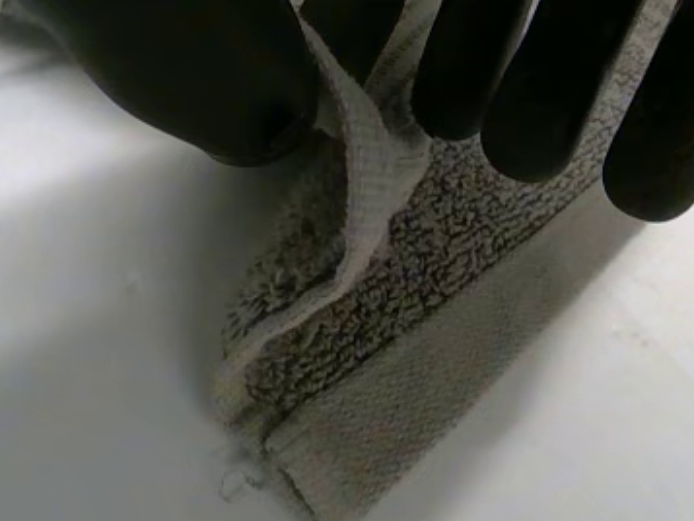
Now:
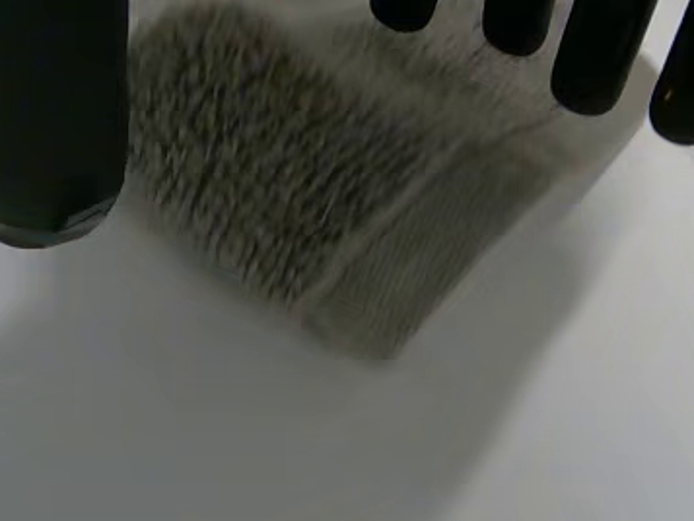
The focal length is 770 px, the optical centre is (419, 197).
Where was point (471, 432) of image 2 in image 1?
out of view
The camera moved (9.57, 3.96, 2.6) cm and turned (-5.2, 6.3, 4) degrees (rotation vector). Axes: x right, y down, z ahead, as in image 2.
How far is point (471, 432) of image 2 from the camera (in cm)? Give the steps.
Match in image 1: out of view, so can't triangulate
Depth ≈ 15.0 cm
